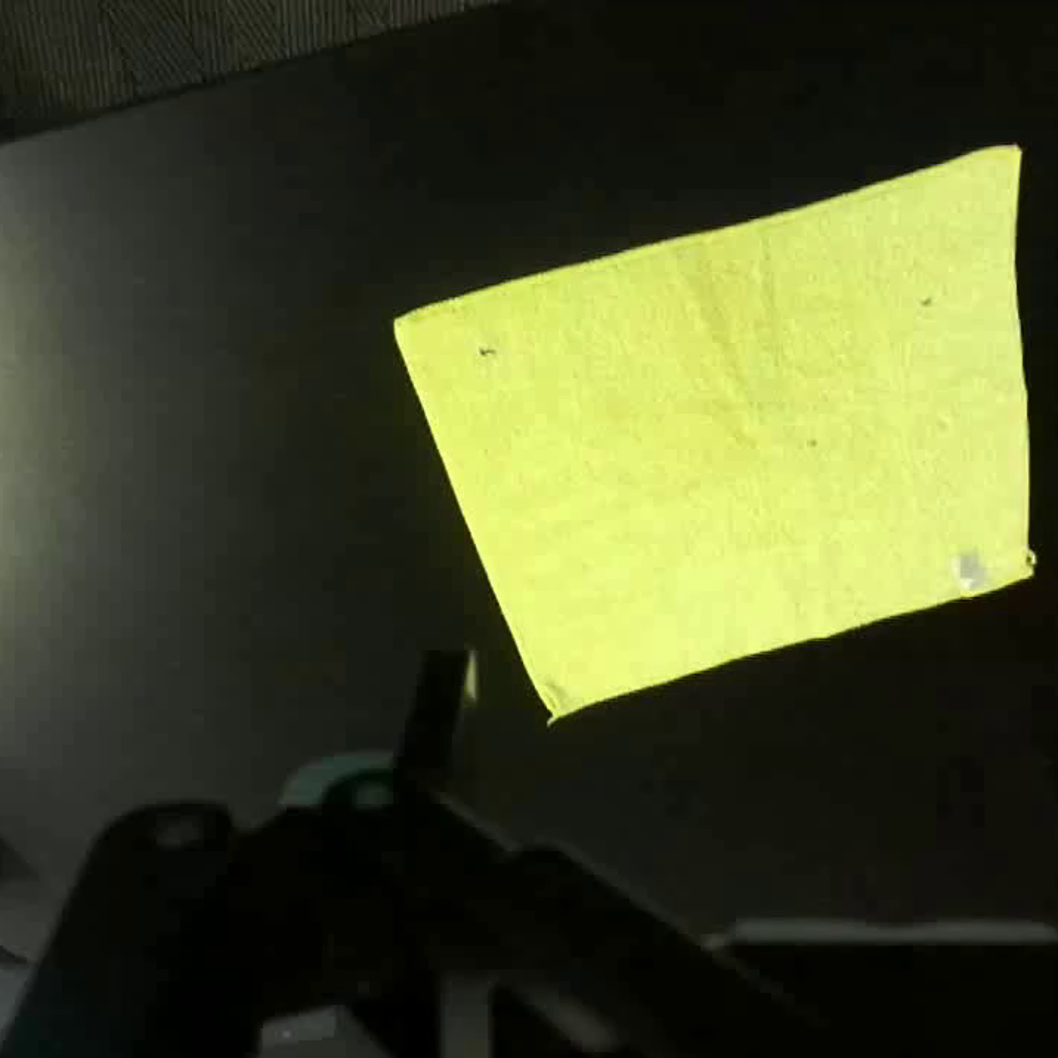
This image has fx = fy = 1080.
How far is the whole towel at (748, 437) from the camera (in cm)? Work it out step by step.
True size ≈ 33.7 cm
Endpoints: (465, 520), (1021, 358)
Apparent size = √((1021 - 465)² + (520 - 358)²) = 579 px
Distance = focal length × true size / apparent size = 1080 × 33.7 / 579 = 62.9 cm
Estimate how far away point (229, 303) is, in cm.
56.5
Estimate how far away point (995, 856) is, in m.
0.874
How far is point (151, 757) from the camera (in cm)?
71.4
